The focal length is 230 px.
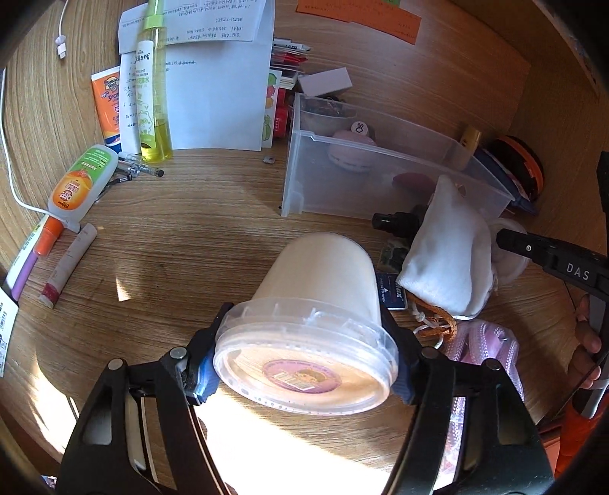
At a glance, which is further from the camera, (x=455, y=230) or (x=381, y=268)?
(x=381, y=268)

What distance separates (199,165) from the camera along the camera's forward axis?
24.3 centimetres

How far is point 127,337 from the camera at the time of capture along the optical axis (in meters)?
0.11

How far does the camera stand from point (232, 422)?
0.09 m

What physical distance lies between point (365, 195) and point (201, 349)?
170 millimetres

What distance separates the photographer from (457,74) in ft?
0.94

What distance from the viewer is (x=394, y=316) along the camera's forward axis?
0.494 feet

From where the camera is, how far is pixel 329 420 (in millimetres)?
98

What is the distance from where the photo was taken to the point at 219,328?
0.255 feet

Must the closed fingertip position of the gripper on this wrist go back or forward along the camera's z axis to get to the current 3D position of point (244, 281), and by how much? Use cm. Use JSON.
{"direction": "forward", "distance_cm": 2.1}

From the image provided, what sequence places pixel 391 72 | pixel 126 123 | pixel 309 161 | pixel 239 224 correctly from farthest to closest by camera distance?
1. pixel 391 72
2. pixel 126 123
3. pixel 239 224
4. pixel 309 161

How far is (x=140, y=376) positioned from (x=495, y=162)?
1.799ft

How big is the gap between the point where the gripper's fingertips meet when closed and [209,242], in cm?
9.1

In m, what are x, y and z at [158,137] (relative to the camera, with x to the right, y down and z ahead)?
(-0.174, -0.131, 0.218)

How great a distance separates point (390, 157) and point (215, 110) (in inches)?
8.49

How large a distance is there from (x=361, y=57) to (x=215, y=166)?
0.30 metres

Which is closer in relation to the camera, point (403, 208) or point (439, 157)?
point (403, 208)

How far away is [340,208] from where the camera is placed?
203 mm

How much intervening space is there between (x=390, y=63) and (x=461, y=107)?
185 millimetres

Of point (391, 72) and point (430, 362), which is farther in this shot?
point (391, 72)

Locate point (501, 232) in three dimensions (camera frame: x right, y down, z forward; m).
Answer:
(0.177, -0.013, 0.156)

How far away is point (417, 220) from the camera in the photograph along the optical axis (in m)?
0.18

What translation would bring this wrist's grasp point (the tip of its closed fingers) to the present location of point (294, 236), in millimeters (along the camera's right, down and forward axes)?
(-8, -43, 57)

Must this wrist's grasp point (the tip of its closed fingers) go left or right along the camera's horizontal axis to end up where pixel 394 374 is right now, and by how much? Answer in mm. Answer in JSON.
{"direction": "right", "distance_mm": 31}

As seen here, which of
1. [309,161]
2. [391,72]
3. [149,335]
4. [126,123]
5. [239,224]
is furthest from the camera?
[391,72]

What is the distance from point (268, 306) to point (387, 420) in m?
0.10

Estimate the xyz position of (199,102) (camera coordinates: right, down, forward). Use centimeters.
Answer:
(-12.9, -17.7, 22.6)
